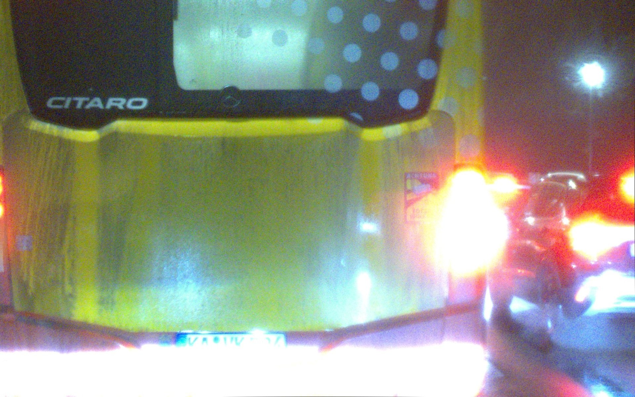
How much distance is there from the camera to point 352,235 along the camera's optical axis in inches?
211

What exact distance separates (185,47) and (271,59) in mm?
408

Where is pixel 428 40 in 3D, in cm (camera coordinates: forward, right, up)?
(540, 54, 73)

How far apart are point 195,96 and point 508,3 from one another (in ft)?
5.09

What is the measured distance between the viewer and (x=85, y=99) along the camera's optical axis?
5.35 metres

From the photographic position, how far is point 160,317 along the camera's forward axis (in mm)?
5363

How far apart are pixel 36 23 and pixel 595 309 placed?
620 cm

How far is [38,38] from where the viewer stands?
5388mm

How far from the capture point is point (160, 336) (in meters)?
5.37

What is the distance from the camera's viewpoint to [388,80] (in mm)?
5358

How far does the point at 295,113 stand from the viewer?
17.5 ft

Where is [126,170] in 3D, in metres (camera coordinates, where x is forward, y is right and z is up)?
(5.34, -0.89, 0.11)

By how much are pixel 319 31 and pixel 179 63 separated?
0.68 metres

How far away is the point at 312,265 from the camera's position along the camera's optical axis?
5382 mm

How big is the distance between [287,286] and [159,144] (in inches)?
35.5

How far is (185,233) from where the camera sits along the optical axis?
5380 mm

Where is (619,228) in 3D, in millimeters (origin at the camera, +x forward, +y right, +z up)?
(9979, 2681, -297)

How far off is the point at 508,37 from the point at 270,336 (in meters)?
1.81
